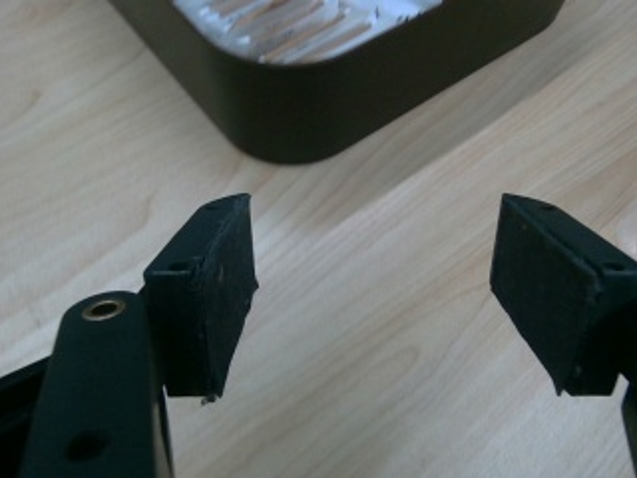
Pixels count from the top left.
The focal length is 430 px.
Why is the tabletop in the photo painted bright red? The tabletop isn't red; it has a pale, light wood-grain surface.
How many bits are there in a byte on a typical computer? Eight bits
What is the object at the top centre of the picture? A dark tray with rounded corners
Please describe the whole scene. Two black gripper jaws are held open over a light wood-grain surface. Beyond them is a dark container with rounded corners, holding what look like thin items in clear or white wrappers.
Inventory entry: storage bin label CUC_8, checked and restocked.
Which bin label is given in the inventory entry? CUC_8
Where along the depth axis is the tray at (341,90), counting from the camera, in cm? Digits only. 18.6
